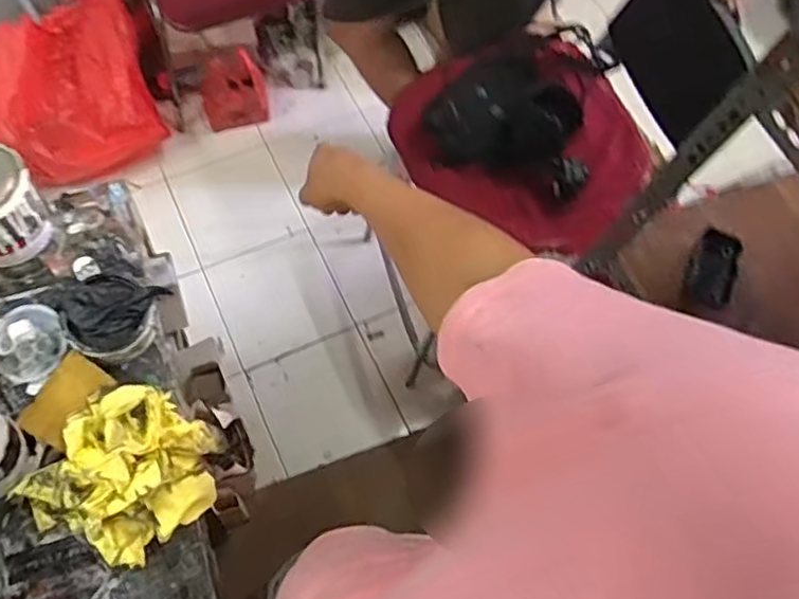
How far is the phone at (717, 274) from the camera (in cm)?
85.0
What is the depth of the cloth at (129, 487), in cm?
68.8
